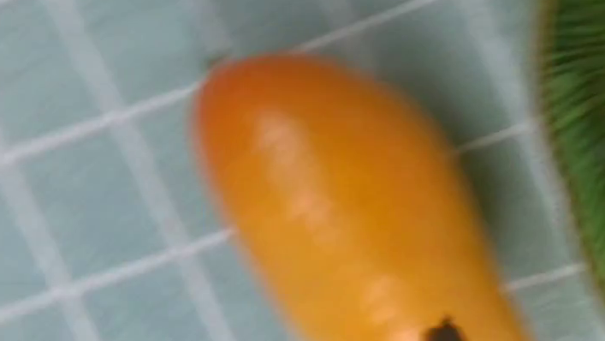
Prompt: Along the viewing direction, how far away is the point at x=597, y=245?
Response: 22.8 cm

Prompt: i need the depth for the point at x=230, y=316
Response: 26.0 cm

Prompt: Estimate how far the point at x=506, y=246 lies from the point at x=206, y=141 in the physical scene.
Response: 10.6 cm

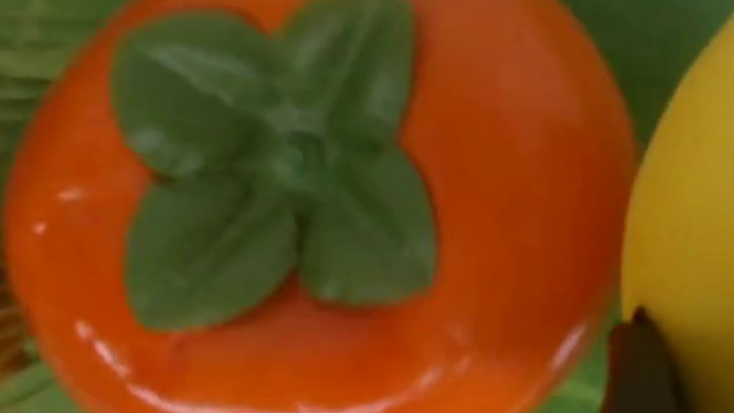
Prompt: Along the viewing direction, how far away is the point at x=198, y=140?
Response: 16.4 cm

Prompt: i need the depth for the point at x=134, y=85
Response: 16.6 cm

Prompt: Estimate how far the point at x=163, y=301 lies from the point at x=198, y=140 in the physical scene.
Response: 2.3 cm

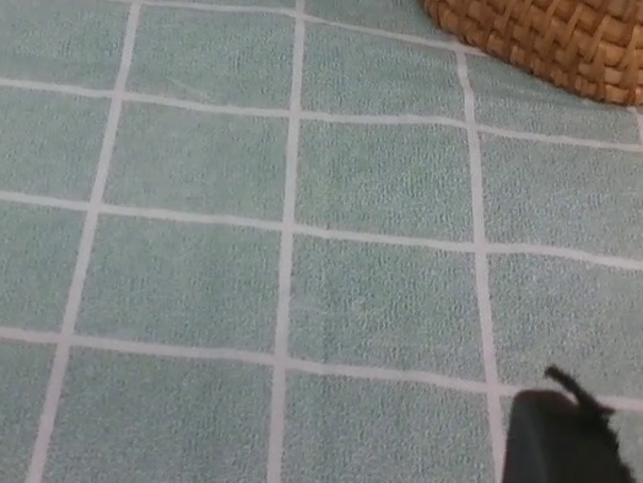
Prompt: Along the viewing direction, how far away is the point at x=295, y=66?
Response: 31.4 cm

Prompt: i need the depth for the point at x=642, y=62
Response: 31.2 cm

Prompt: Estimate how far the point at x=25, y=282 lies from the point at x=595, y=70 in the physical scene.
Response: 16.8 cm

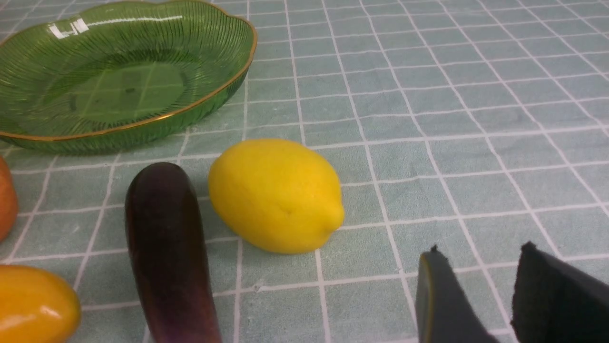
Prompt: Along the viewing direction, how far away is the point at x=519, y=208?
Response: 29.1 cm

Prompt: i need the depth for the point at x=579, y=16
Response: 48.0 cm

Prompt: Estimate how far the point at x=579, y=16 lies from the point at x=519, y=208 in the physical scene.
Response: 31.8 cm

